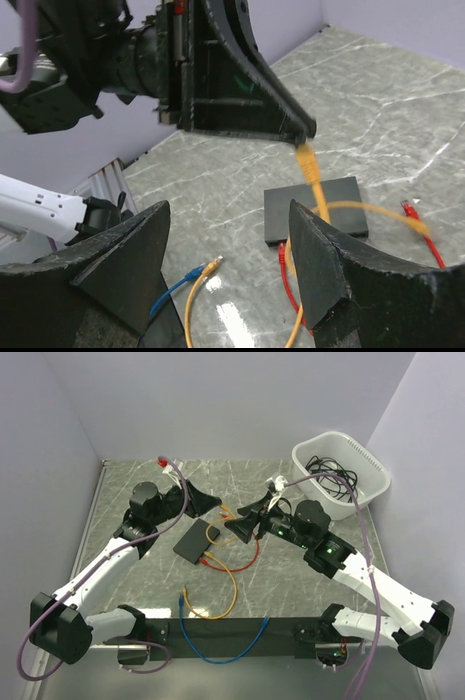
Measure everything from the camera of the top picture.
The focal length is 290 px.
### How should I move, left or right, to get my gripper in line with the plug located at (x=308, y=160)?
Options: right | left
right

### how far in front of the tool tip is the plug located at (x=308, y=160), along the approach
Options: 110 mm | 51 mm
51 mm

